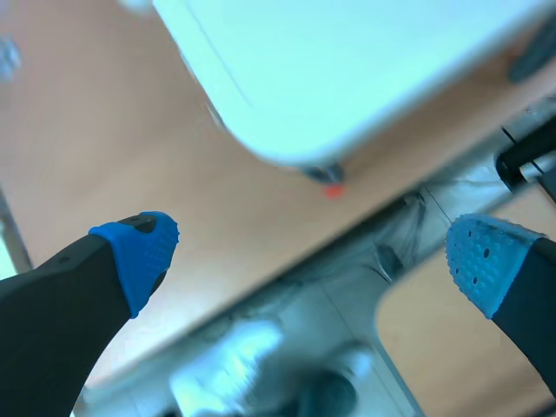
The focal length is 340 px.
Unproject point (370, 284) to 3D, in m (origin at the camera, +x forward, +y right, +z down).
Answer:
(1.150, 0.300, 0.233)

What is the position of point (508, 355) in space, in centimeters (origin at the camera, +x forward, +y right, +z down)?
(35.6, 24.0, 14.8)

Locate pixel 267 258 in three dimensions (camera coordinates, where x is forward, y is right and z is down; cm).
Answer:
(46.2, -1.9, 5.8)

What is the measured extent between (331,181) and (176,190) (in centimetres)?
23.5

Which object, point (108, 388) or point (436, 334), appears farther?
point (108, 388)

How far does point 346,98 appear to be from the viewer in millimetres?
211

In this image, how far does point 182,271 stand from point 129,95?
0.985 feet

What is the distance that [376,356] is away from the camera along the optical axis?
3.750 feet

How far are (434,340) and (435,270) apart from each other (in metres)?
0.078

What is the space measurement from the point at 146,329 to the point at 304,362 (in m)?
0.814

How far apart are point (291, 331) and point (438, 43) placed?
1.136 m

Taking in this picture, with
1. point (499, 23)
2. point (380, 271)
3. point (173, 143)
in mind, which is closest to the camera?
point (499, 23)

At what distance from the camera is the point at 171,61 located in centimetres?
53.0

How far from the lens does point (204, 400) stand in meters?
0.684

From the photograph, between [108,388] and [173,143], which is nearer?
[173,143]

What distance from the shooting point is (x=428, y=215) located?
1.060 metres

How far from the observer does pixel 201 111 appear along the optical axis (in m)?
0.508

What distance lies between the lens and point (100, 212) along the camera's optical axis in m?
0.549

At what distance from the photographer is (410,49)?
0.202m

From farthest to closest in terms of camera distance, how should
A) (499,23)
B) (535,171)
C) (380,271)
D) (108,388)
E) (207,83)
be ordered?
1. (380,271)
2. (108,388)
3. (535,171)
4. (207,83)
5. (499,23)

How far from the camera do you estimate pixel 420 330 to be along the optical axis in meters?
0.383

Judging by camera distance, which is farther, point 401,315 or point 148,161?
point 148,161

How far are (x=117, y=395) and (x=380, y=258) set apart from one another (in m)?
1.234
